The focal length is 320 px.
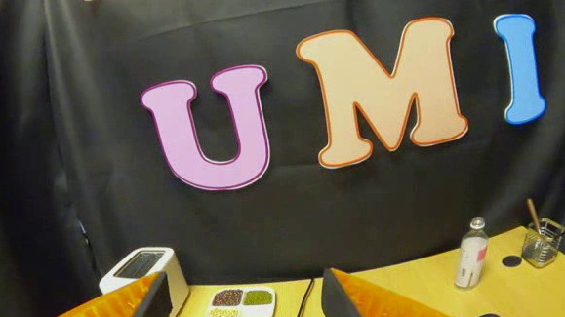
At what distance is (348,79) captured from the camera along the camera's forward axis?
57.9 centimetres

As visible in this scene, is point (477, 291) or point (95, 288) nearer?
point (477, 291)

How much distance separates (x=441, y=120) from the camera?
0.596 metres

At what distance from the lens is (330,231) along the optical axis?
66.8cm

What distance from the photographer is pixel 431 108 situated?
0.590 m

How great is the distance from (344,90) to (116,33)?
54.6cm

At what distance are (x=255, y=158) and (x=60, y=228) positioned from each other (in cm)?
58.1

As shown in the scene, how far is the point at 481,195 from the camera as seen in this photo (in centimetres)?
64.8

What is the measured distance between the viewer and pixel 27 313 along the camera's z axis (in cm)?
46.5

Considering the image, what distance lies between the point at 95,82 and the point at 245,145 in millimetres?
421

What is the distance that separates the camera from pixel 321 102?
1.969 feet

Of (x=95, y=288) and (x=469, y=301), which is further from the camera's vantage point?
(x=95, y=288)

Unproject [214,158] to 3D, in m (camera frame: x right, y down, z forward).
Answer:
(-0.144, 0.001, 0.648)

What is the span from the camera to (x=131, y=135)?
2.158 feet

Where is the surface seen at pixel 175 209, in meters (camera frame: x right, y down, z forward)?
(-0.246, 0.137, 0.684)

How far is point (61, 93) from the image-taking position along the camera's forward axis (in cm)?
65.2

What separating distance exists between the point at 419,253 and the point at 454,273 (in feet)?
0.383

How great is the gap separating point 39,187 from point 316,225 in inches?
27.50

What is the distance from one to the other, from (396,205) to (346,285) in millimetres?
563

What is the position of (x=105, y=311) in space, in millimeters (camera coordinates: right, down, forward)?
(-69, 74, 99)
